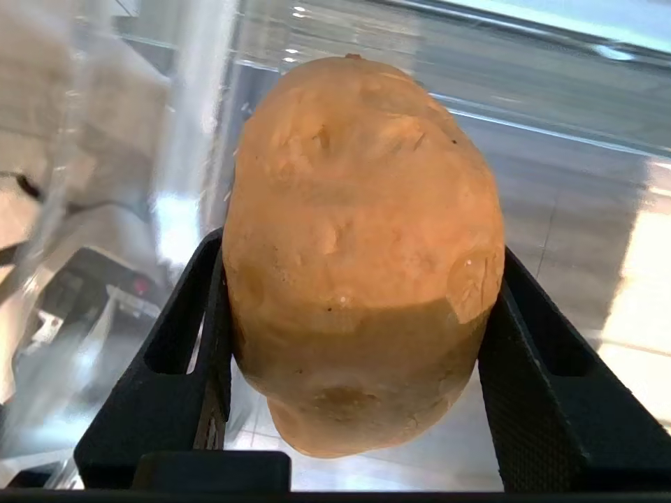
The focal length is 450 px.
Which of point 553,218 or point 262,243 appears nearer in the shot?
point 262,243

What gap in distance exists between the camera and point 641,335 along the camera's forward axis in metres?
0.320

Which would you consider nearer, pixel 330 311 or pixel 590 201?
pixel 330 311

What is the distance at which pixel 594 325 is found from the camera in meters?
0.318

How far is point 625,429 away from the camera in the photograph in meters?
0.069

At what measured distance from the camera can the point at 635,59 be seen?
28.5 cm

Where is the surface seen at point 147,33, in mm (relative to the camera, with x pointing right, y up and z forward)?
(-120, 139, 283)

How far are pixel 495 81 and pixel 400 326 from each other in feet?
0.846

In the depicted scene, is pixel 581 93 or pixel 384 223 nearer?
pixel 384 223

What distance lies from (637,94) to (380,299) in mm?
300

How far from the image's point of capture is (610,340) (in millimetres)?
320

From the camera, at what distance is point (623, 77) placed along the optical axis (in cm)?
28.9

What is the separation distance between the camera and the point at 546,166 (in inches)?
11.81

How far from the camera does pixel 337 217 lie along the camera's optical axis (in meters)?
0.076

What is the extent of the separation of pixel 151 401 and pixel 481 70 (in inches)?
11.23

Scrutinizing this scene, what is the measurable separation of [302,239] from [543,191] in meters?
0.270

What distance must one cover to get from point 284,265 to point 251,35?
0.250m

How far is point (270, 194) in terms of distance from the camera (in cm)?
8.1

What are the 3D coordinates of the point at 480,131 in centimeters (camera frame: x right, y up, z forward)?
(9.3, 7.7, 29.5)

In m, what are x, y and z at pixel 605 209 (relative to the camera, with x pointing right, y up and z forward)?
(0.178, 0.028, 0.306)
